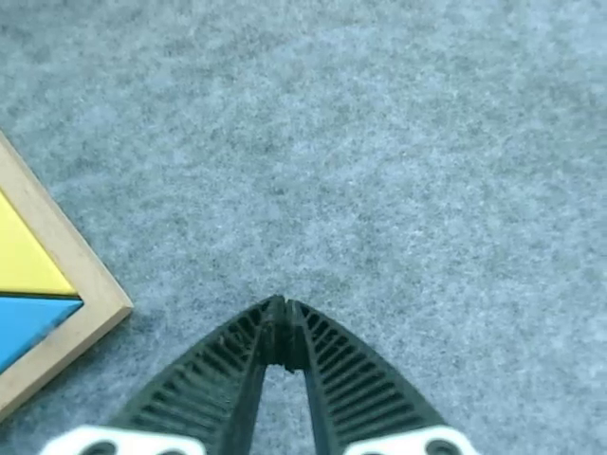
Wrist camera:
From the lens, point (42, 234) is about fifteen centimetres away.
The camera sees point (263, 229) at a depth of fifteen centimetres.
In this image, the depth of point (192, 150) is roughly sixteen centimetres.
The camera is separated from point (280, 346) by eleven centimetres.
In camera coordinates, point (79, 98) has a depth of seventeen centimetres.
